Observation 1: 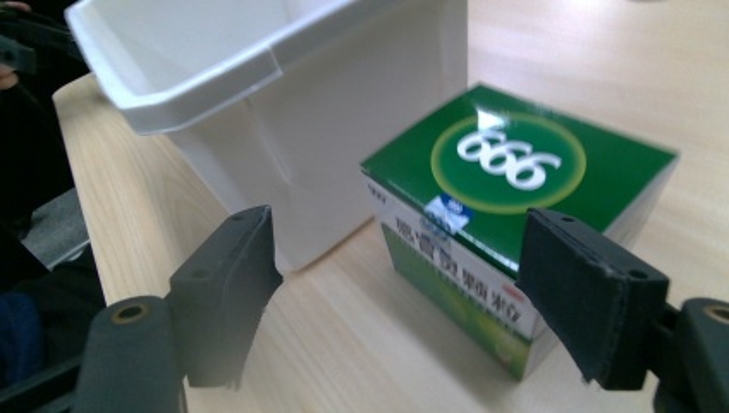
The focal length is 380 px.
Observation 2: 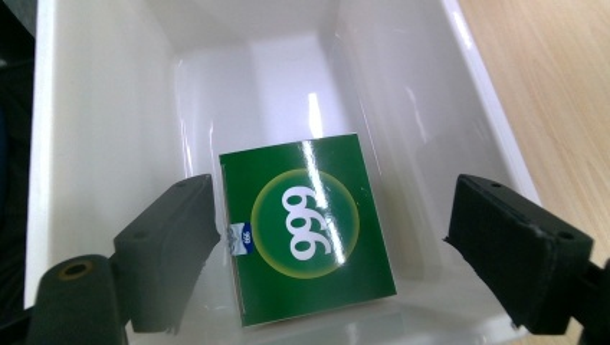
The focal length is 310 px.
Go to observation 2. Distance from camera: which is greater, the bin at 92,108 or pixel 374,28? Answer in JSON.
{"answer": "pixel 374,28"}
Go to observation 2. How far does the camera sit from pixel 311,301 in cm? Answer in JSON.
{"answer_cm": 14.5}
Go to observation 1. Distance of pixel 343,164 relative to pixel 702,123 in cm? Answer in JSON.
{"answer_cm": 22.4}
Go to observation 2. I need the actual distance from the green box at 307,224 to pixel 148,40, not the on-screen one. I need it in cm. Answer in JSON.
{"answer_cm": 18.0}
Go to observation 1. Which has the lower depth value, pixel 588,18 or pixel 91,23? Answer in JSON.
{"answer": "pixel 91,23"}
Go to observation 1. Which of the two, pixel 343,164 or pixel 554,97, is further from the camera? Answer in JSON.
{"answer": "pixel 554,97"}
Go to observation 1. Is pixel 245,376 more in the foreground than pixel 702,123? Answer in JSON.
{"answer": true}
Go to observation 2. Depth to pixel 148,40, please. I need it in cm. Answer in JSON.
{"answer_cm": 22.4}
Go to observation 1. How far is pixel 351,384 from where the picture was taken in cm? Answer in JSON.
{"answer_cm": 17.3}
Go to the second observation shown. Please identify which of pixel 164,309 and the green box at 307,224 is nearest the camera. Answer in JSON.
{"answer": "pixel 164,309"}
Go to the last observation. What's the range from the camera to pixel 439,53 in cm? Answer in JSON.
{"answer_cm": 15.4}
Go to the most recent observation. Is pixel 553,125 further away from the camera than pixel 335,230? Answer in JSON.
{"answer": true}
